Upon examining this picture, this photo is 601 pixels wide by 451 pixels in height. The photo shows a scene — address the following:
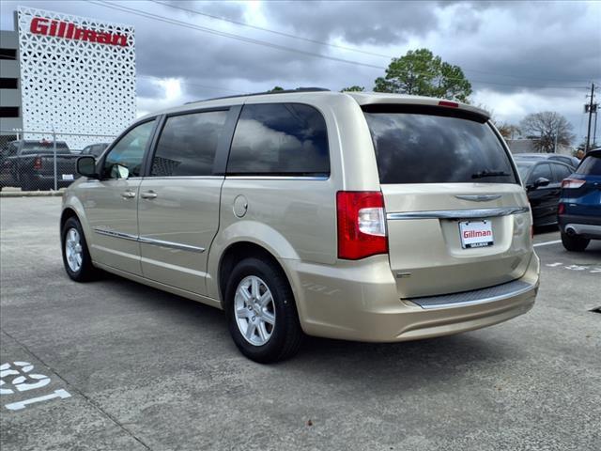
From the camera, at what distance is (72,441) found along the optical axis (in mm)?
2748

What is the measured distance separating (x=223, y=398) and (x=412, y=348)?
5.10 ft

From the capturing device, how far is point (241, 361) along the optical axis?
3.84m

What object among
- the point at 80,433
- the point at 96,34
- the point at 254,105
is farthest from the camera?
the point at 96,34

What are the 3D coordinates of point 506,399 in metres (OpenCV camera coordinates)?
(1.18, 1.00, 3.26)

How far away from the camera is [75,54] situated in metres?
52.1

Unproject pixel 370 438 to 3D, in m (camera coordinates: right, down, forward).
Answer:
(0.34, 1.04, 2.80)

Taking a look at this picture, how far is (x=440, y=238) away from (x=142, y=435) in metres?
1.94

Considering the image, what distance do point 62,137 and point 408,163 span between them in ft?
175

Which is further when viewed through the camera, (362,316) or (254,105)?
(254,105)

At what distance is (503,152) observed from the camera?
163 inches

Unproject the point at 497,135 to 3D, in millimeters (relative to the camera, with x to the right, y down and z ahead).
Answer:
(1446, -659, 4188)

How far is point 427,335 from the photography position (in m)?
3.27

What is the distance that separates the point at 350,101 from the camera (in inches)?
135

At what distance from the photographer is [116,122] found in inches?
2162

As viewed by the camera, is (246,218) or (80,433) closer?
(80,433)

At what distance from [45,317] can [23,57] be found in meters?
52.7

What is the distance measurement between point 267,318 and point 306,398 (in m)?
0.66

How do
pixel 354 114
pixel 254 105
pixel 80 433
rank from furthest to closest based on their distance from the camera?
pixel 254 105
pixel 354 114
pixel 80 433

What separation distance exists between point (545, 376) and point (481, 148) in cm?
154

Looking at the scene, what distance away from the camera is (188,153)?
452cm

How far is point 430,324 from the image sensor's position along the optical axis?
327cm

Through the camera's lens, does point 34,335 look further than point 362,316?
Yes
